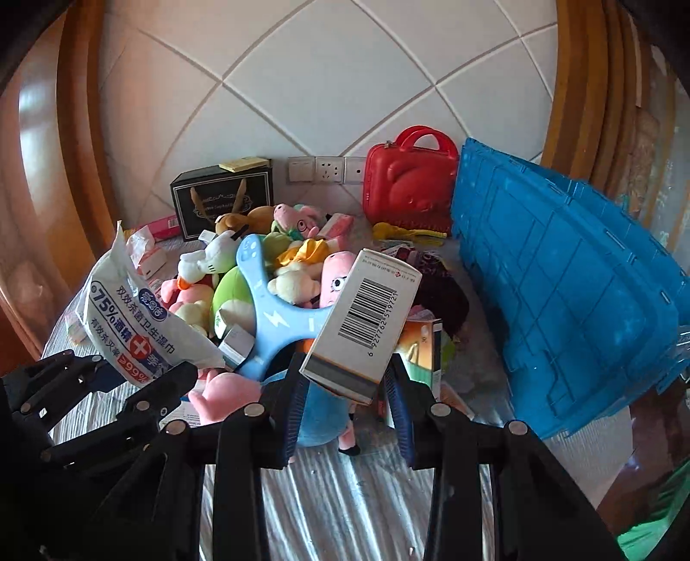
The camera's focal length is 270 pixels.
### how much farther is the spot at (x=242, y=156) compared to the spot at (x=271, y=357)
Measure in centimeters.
33.3 centimeters

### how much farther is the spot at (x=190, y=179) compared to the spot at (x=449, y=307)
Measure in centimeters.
10.7 centimeters

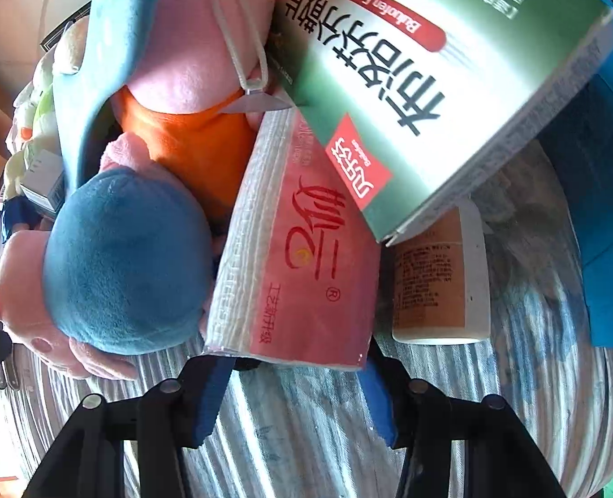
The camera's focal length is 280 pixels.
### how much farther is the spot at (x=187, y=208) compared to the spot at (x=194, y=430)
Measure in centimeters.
4.9 centimeters

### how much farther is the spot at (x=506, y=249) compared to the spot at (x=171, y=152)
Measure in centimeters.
3.9 centimeters

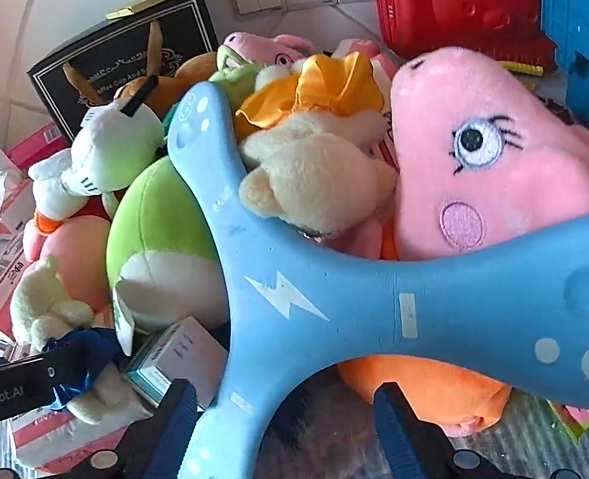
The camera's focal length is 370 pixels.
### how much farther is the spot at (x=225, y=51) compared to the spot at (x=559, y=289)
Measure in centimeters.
24.7 centimeters

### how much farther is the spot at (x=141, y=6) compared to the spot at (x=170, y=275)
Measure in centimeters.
20.5 centimeters

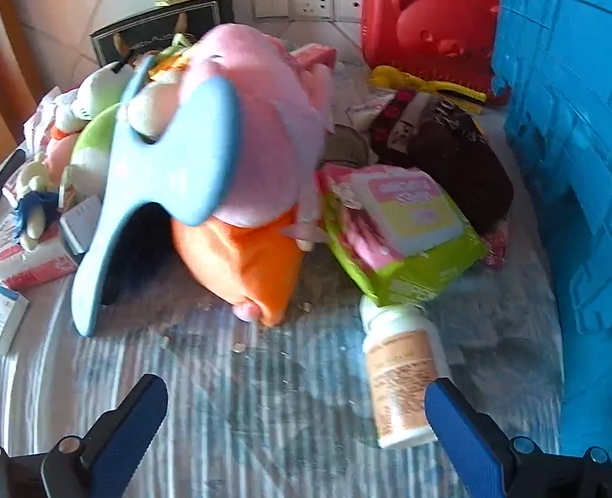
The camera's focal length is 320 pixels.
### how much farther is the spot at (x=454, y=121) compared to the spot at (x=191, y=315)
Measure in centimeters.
5.9 centimeters

